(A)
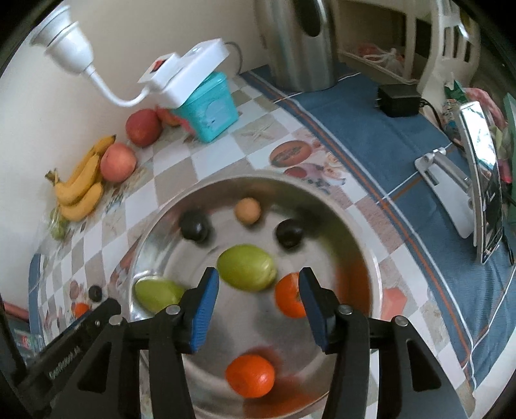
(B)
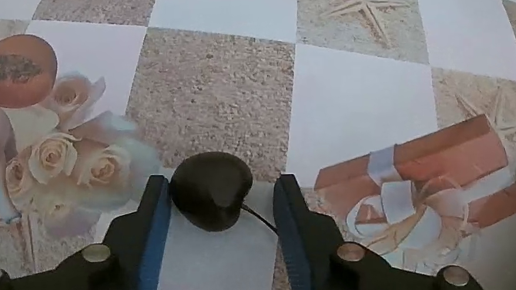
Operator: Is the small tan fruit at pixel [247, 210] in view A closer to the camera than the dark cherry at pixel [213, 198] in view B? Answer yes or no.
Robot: no
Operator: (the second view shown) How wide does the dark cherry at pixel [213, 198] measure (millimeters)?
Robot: approximately 25 mm
